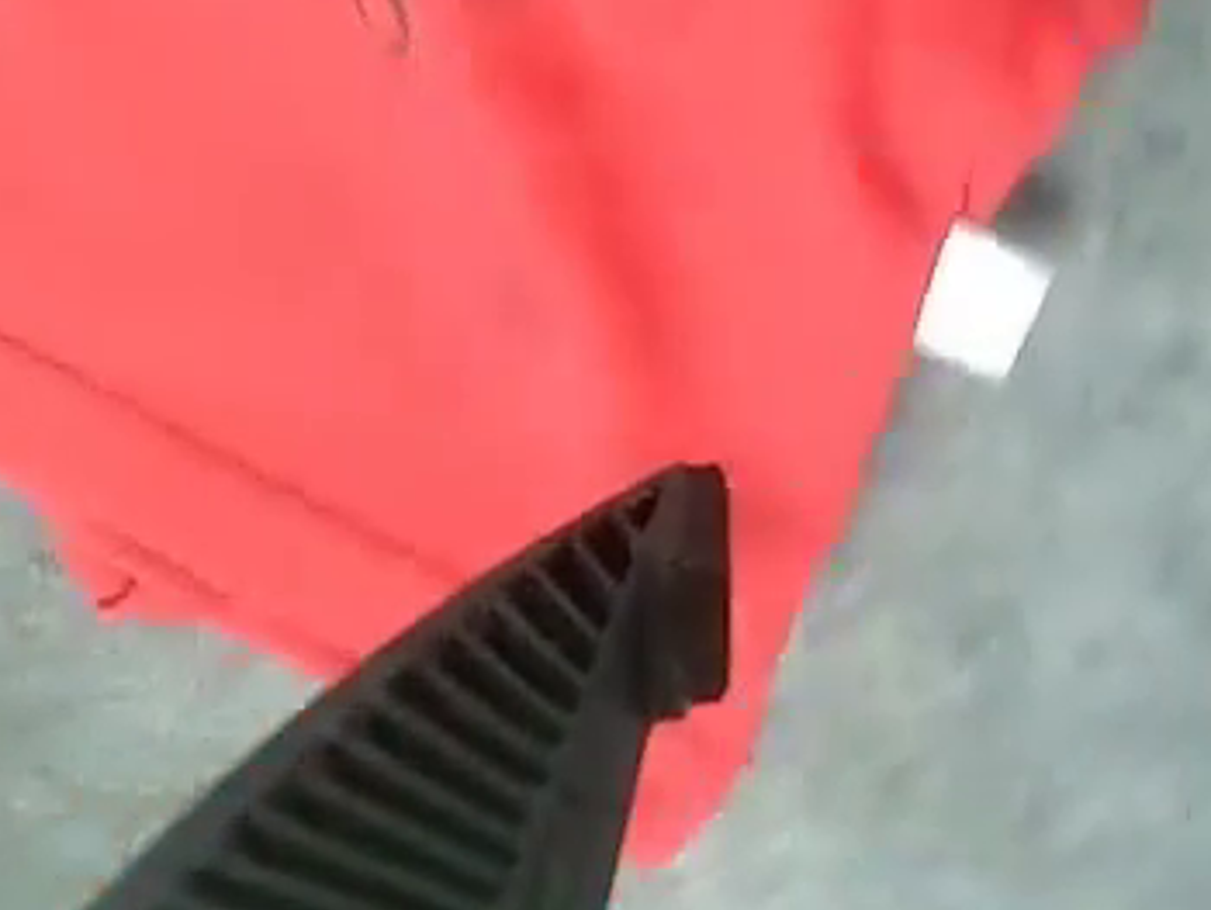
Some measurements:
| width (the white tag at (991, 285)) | 1.6 centimetres |
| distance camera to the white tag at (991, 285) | 22.2 centimetres |
